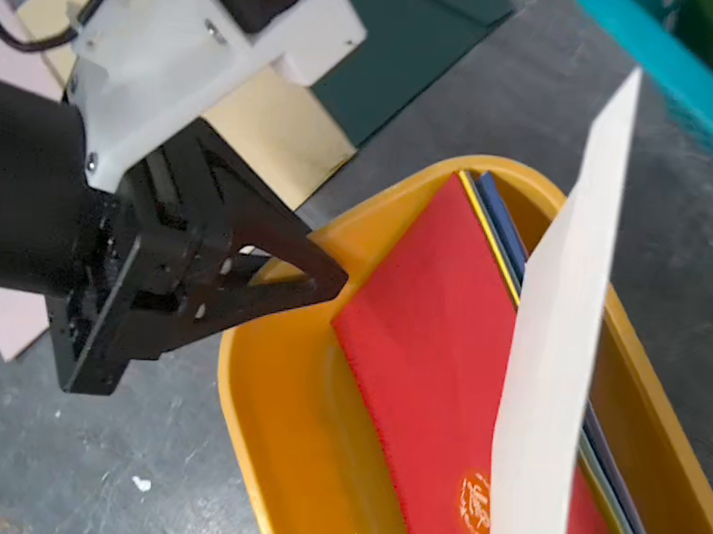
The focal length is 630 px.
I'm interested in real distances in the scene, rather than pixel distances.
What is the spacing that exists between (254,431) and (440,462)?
0.077 metres

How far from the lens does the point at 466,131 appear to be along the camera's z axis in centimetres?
34.3

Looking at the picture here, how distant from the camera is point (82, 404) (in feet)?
1.298

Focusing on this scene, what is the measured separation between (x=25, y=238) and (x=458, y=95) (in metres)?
0.213

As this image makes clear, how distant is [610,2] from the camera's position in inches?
8.37

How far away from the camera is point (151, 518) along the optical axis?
361mm

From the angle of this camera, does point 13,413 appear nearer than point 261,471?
No

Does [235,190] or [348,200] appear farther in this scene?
[348,200]

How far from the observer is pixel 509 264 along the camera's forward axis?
0.773 ft

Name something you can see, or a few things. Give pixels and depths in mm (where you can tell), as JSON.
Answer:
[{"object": "mustard storage box", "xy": [280, 429], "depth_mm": 286}, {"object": "cream envelope", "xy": [559, 391]}]

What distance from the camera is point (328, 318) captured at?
1.047 feet

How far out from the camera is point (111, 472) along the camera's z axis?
377 mm

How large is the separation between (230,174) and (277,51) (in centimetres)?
5.1

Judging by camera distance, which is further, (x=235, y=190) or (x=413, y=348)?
(x=413, y=348)

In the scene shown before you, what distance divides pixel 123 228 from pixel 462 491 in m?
0.149

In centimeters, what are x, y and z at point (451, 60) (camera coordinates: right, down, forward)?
(5.4, -10.2, 35.6)

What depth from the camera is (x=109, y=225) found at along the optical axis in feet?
0.716

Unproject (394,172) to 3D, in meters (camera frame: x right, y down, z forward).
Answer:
(0.023, -0.046, 0.354)
